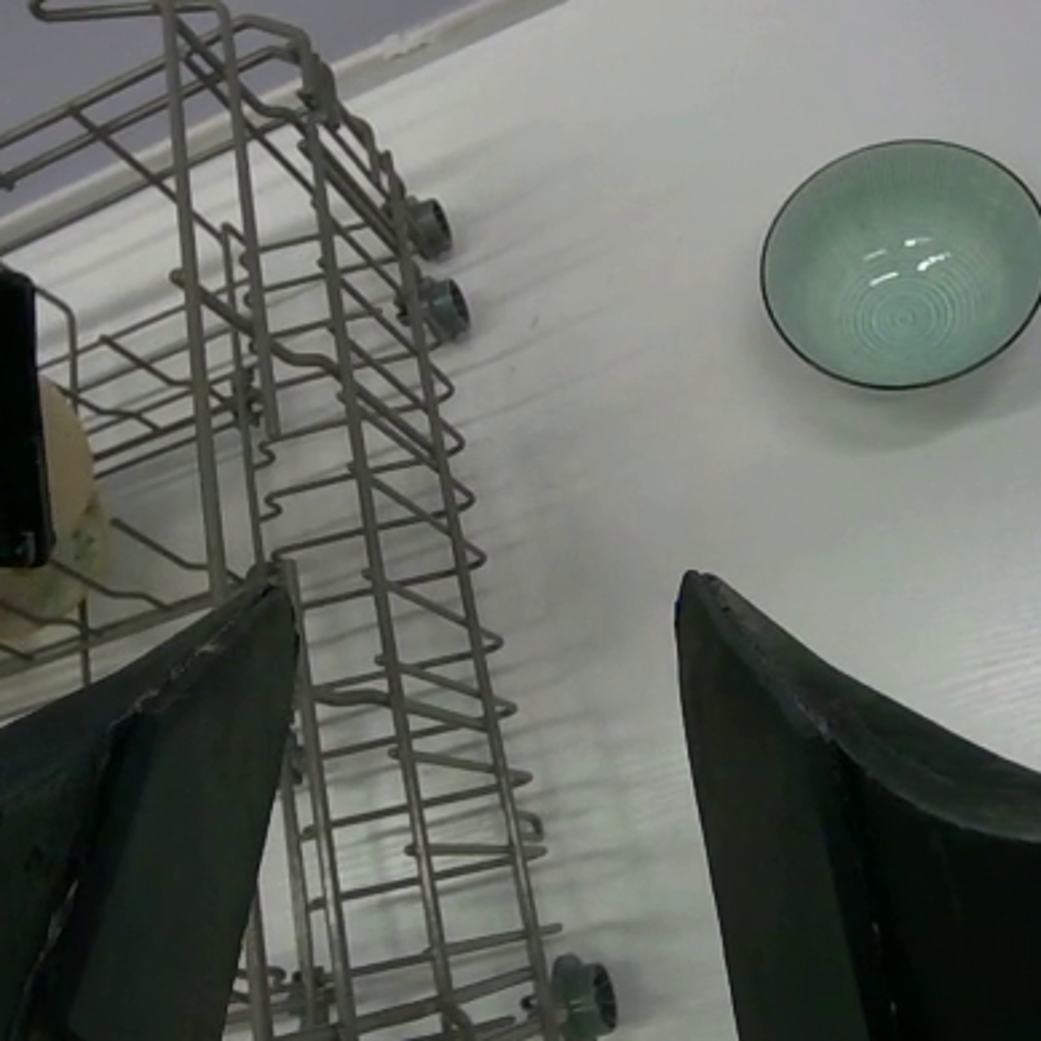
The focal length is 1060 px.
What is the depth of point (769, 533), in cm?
46.4
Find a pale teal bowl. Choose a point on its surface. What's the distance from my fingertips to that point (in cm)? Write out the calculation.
Where the fingertips would meet: at (484, 605), depth ≈ 14.9 cm
Pale teal bowl: at (908, 266), depth ≈ 47.0 cm
Forward = object depth - fingertip depth = 47.0 - 14.9 = 32.1 cm
Right of the fingertips ≈ 17.8 cm
Down from the fingertips ≈ -10.9 cm
Straight-line distance = sqrt(forward^2 + right^2 + down^2) = sqrt(32.1^2 + 17.8^2 + (-10.9)^2) = 38.3 cm
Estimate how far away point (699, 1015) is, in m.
0.413
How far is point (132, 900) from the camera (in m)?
0.087
